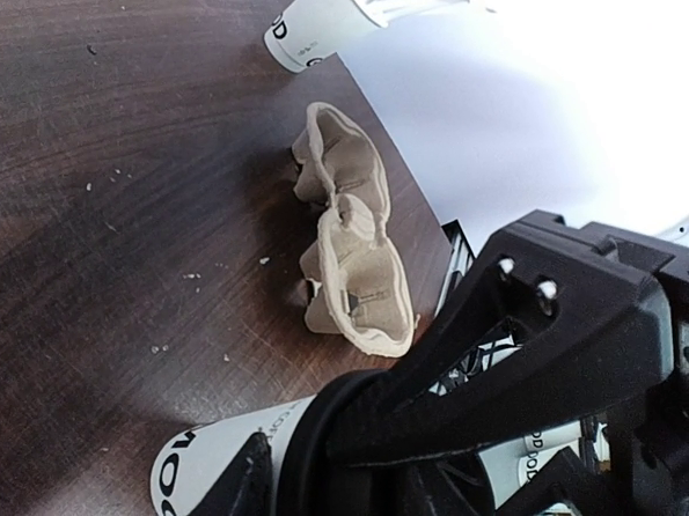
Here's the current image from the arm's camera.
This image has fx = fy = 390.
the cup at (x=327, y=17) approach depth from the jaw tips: 0.333 metres
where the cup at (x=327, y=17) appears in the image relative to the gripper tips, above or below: above
